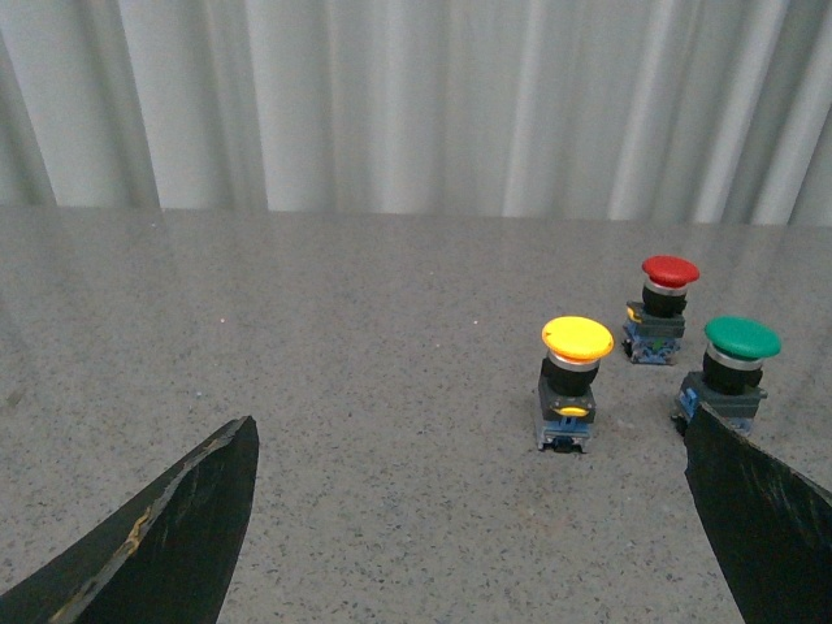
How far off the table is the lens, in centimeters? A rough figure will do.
Approx. 22 cm.
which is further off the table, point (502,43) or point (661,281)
Point (502,43).
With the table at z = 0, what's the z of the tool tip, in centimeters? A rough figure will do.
Approx. 15 cm.
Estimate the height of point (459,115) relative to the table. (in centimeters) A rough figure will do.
Approx. 13 cm.
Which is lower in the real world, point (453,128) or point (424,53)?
Point (453,128).
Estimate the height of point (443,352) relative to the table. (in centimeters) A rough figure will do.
Approx. 0 cm.
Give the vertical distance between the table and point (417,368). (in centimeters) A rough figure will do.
Approx. 0 cm.
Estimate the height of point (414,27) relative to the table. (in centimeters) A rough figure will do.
Approx. 22 cm.
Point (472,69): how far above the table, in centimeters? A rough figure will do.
Approx. 18 cm.
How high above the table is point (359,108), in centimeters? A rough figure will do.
Approx. 13 cm.
